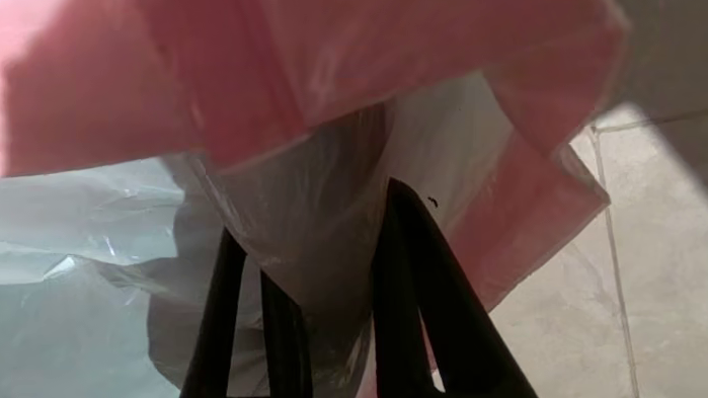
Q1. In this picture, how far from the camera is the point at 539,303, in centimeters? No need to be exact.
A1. 48

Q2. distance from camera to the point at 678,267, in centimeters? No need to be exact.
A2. 44

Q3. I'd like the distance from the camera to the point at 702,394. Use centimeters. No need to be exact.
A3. 48

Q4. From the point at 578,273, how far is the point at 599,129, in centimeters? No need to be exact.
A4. 10

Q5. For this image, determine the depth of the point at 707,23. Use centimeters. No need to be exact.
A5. 36

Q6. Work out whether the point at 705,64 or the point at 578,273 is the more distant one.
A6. point at 578,273

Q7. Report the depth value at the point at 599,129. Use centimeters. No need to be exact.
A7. 41

